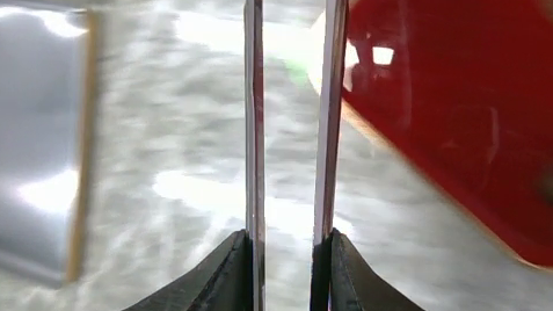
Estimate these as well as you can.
<question>Can you tell if your hand is to the left of the red tray at x=493, y=72? Return a boolean.</question>
<answer>true</answer>
<question>Would going 20 cm forward take the gripper's fingertips beyond the red tray at x=493, y=72? Return a boolean.</question>
<answer>true</answer>
